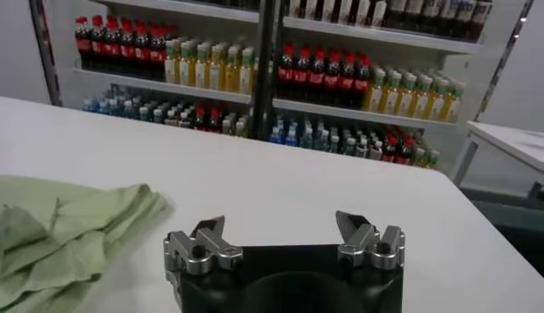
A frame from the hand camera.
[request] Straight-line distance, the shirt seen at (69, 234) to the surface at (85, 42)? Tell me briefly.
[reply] About 134.0 centimeters, straight-line.
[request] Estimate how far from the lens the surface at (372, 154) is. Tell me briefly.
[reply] I'd say 138.9 centimeters.
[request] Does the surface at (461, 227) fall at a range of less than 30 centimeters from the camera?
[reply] No
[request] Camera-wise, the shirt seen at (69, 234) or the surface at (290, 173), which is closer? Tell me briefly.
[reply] The shirt seen at (69, 234), by the look of it.
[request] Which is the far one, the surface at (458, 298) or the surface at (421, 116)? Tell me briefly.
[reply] The more distant is the surface at (421, 116).
